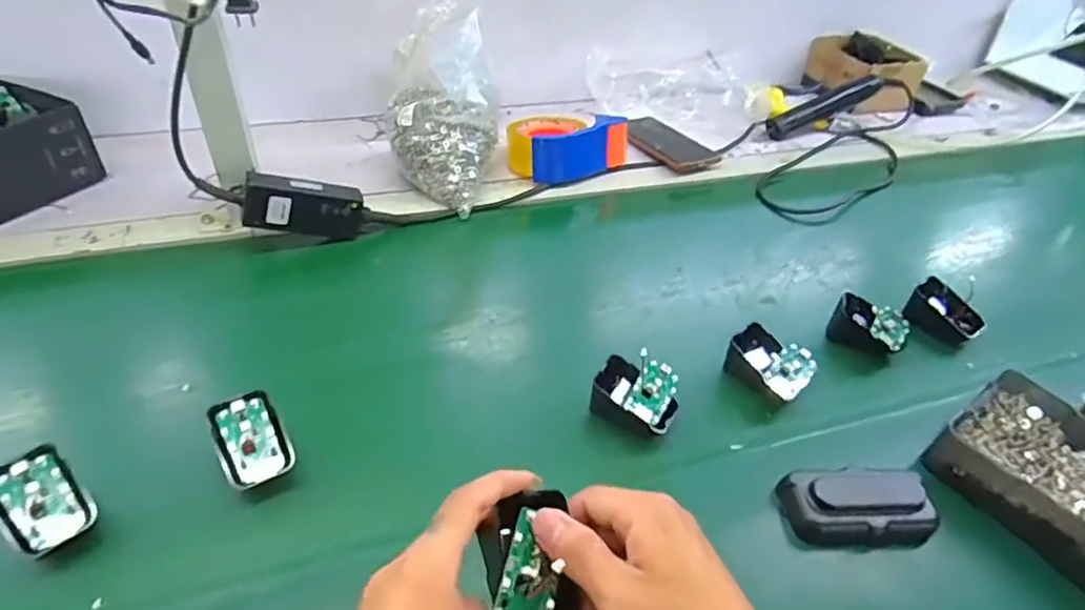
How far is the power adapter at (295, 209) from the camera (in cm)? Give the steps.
Edges: (243, 199), (364, 216)
True span ≈ 12.7 cm
Span in pixels = √((364 - 243)² + (216 - 199)²) = 122 px
Focal length ≈ 620 px
Distance = focal length · true span / span in pixels = 620 · 12.7 / 122 = 64.5 cm
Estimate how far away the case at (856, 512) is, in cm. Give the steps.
Edges: (778, 506), (935, 507)
True span ≈ 11.3 cm
Span in pixels = √((935 - 778)² + (507 - 506)²) = 157 px
Distance = focal length · true span / span in pixels = 620 · 11.3 / 157 = 44.6 cm
